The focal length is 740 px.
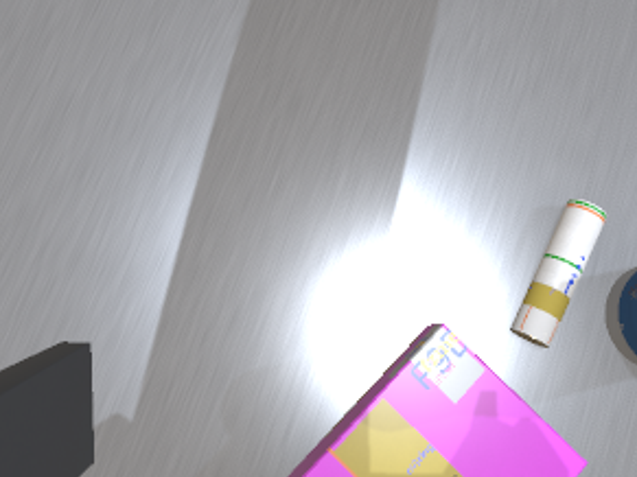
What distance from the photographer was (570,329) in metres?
0.322

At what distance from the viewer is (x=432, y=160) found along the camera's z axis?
1.088 feet

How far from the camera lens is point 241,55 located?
33.7cm

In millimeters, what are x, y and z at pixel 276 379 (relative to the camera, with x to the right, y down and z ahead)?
(-17, 59, 318)

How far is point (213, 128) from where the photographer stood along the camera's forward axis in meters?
0.333

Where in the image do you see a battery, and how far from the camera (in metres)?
(559, 272), 0.307 metres

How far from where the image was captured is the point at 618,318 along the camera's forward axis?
0.308m

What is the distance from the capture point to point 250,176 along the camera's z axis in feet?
1.082

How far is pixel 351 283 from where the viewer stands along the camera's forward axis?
1.062ft

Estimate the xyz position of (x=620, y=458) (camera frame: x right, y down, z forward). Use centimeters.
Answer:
(13.2, 9.6, 31.4)

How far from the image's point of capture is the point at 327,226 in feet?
1.073
